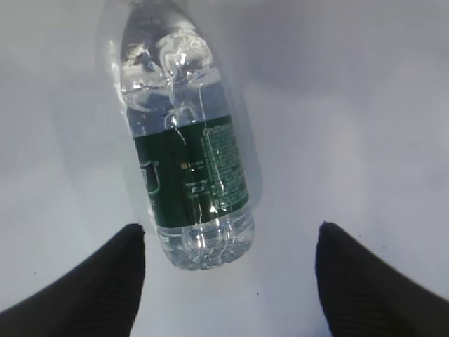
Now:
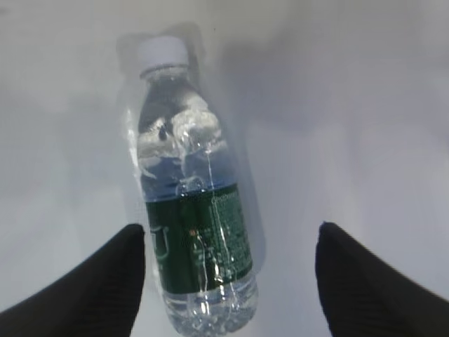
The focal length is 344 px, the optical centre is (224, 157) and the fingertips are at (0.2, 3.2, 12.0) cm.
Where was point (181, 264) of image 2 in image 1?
[173, 198]
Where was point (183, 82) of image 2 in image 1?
[169, 2]
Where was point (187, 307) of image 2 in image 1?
[182, 240]
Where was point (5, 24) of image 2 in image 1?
out of view
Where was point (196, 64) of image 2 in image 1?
out of view
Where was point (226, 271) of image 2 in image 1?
[221, 203]
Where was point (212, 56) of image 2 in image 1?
out of view
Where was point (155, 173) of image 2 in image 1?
[142, 105]
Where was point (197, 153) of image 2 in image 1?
[186, 81]
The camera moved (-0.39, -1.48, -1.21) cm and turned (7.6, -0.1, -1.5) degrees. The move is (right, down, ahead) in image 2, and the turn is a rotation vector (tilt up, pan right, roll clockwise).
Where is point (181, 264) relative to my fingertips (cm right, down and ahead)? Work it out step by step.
Same point in image 1: (173, 198)
Lens distortion: small
Without the rotation = (173, 198) rotated by (-7.6, 0.1, 1.5) degrees = (171, 244)
Parallax in y = 244 - 264 = -20 px
Pixels from centre = 244 - 157 = 87 px
Depth = (focal length × move down - pixels from centre × move ahead) / parallax = (344 × (-1.48) - 87 × (-1.21)) / (-20) = (-509.12 - (-105.27)) / (-20) = -403.85 / (-20) = 20.2 cm
Right of the camera = (x - centre x) × depth / focal length = (181 - 224) × 20.2 / 344 = -2.5 cm
Down from the camera = (y - centre y) × depth / focal length = (264 - 157) × 20.2 / 344 = 6.3 cm
From the fingertips = (right, down, depth) - fingertips = (-2.5, 6.3, 20.2) - (0.2, 3.2, 12.0) = (-2.7, 3.1, 8.2) cm
Would the fingertips close on that exact spot? no
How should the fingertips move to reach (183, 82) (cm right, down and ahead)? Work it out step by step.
Same point in image 1: (169, 2)
Lens distortion: small
Without the rotation = (169, 2) rotated by (-7.6, 0.1, 1.5) degrees = (176, 53)
Parallax in y = 53 - 82 = -29 px
Pixels from centre = 53 - 157 = -104 px
Depth = (focal length × move down - pixels from centre × move ahead) / parallax = (344 × (-1.48) - (-104) × (-1.21)) / (-29) = (-509.12 - 125.84) / (-29) = -634.96 / (-29) = 21.9 cm
Right of the camera = (x - centre x) × depth / focal length = (183 - 224) × 21.9 / 344 = -2.6 cm
Down from the camera = (y - centre y) × depth / focal length = (82 - 157) × 21.9 / 344 = -4.8 cm
From the fingertips = (right, down, depth) - fingertips = (-2.6, -4.8, 21.9) - (0.2, 3.2, 12.0) = (-2.8, -8.0, 9.9) cm
Would the fingertips close on that exact spot? no
